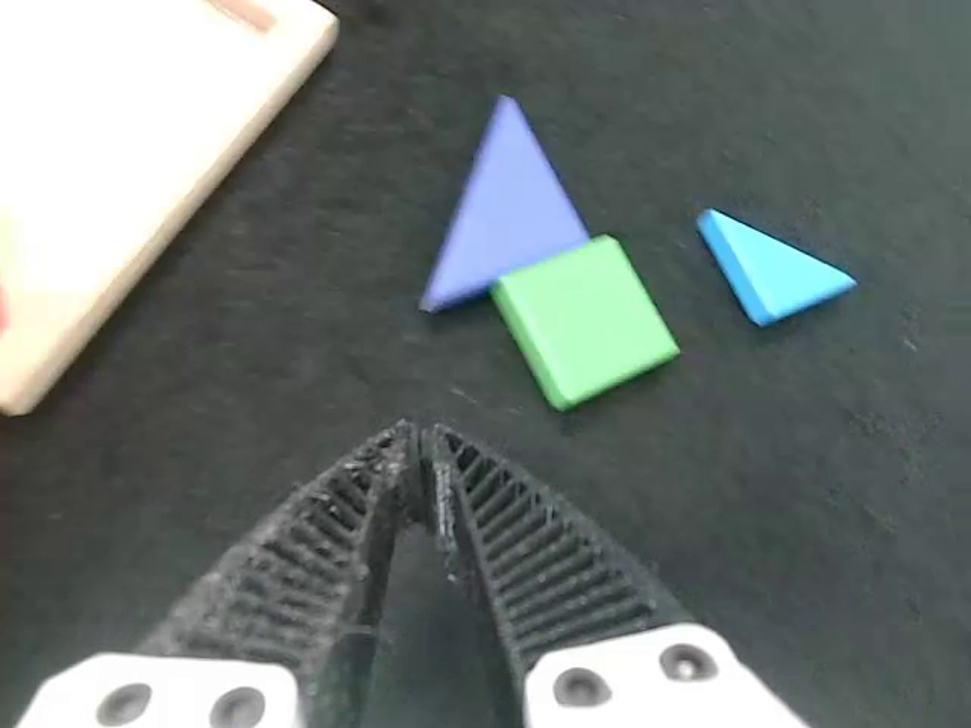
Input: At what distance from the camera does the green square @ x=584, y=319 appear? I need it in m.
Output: 0.172 meters from the camera.
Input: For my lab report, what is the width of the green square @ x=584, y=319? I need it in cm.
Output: Close to 3.7 centimeters.
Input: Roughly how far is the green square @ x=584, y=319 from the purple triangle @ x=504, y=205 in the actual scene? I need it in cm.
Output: Around 3.6 centimeters, point to point.
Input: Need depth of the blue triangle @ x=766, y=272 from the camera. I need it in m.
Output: I'd say 0.194 meters.
